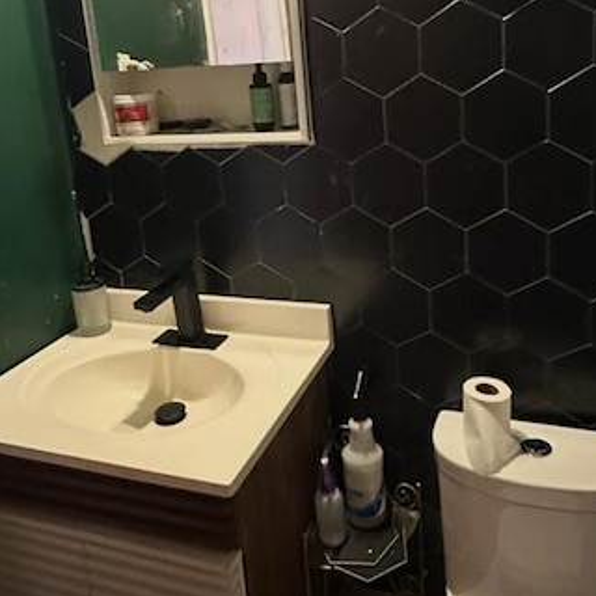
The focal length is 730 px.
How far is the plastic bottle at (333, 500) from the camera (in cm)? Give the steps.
Edges: (325, 451), (335, 550)
True size: about 19.3 cm
Size in the image = sqrt((335 - 325)^2 + (550 - 451)^2) = 100 px
Distance = focal length * true size / size in the image = 730 * 19.3 / 100 = 140.9 cm
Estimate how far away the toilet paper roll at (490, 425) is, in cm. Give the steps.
Edges: (481, 376), (494, 474)
True size: about 17.3 cm
Size in the image = sqrt((494 - 481)^2 + (474 - 376)^2) = 99 px
Distance = focal length * true size / size in the image = 730 * 17.3 / 99 = 127.6 cm
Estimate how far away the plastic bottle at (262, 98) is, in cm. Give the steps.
Edges: (259, 64), (264, 132)
True size: about 13.5 cm
Size in the image = sqrt((264 - 259)^2 + (132 - 64)^2) = 68 px
Distance = focal length * true size / size in the image = 730 * 13.5 / 68 = 144.9 cm
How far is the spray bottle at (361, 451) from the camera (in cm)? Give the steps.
Edges: (358, 371), (369, 529)
True size: about 31.1 cm
Size in the image = sqrt((369 - 358)^2 + (529 - 371)^2) = 158 px
Distance = focal length * true size / size in the image = 730 * 31.1 / 158 = 143.7 cm
